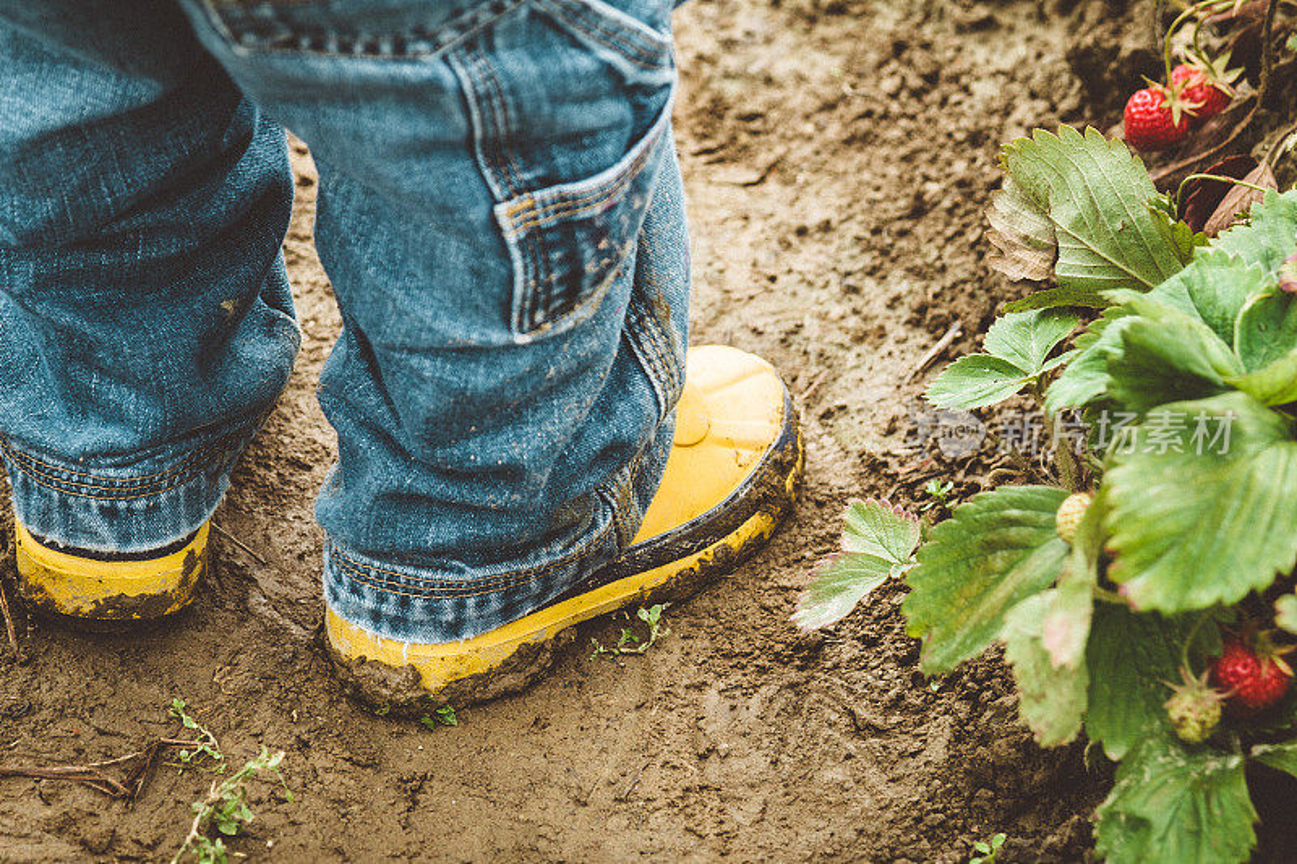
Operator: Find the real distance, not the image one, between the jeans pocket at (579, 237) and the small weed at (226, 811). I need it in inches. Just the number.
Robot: 8.4
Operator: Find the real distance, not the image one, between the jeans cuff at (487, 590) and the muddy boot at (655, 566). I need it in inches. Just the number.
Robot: 2.7
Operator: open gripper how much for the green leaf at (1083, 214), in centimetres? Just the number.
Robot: 6.7
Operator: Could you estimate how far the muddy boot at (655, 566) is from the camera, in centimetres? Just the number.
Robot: 52.3
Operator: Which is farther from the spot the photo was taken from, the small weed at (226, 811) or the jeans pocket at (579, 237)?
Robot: small weed
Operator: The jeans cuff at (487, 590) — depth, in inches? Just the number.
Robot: 19.1
